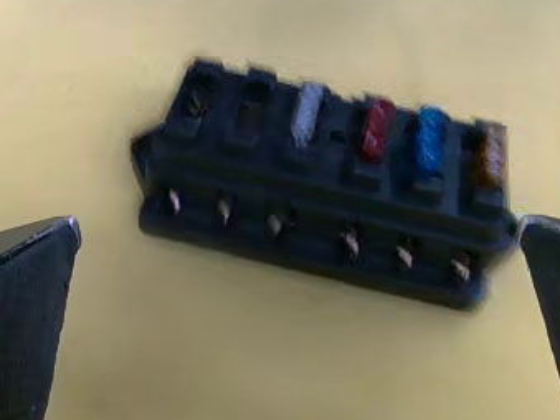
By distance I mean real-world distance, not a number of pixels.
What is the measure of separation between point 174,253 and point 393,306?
6.1cm

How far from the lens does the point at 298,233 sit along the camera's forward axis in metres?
0.173

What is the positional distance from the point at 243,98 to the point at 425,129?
48 millimetres

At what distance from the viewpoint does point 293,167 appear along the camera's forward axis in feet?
0.544

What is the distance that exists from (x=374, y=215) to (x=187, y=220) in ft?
0.159

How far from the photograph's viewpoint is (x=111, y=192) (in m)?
0.189

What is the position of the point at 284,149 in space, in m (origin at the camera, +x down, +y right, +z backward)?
(-0.015, 0.001, -0.166)

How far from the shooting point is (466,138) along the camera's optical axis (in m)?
0.179

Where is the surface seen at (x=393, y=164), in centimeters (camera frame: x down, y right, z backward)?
(-1.2, 2.9, -17.1)

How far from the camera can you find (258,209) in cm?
17.0

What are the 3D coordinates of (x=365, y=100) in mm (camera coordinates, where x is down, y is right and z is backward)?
(-30, 23, -179)

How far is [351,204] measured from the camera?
0.167m

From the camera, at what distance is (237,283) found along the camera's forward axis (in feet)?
0.583

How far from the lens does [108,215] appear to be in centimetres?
18.4

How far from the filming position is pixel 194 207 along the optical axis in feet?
0.566
